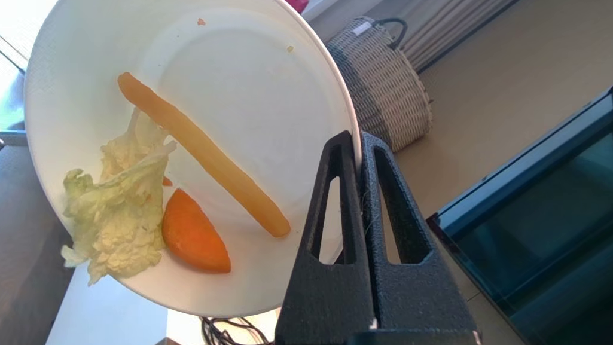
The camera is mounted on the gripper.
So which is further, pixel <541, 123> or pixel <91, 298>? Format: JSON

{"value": "pixel <541, 123>"}

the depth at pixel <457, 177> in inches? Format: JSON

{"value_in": 40.2}

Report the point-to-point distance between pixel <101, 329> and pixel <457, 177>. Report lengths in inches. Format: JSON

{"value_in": 34.2}

